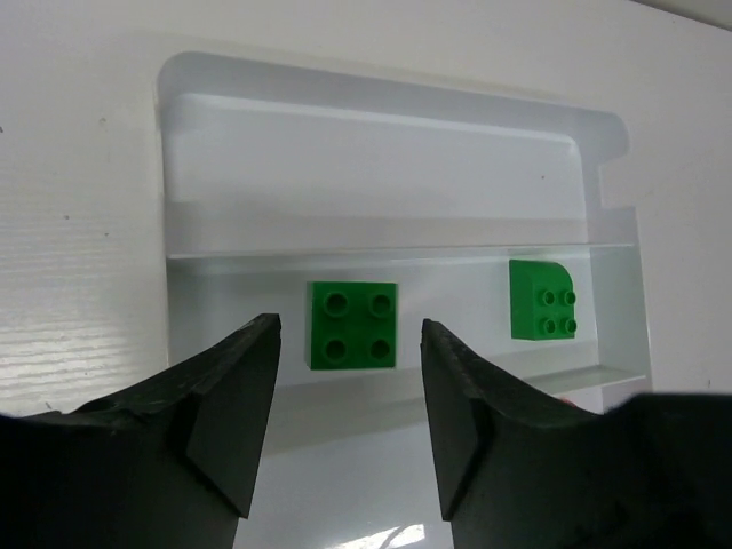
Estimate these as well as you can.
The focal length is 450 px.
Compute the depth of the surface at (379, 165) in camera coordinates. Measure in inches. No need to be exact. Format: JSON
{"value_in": 10}

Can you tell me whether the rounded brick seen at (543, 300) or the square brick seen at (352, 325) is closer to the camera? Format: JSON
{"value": "square brick"}

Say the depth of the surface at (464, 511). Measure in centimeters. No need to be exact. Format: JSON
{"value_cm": 9}

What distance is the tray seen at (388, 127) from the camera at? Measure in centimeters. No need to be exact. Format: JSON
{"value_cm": 25}

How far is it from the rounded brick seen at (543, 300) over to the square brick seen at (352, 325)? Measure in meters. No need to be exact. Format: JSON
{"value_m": 0.12}

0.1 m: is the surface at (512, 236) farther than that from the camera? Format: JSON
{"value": true}

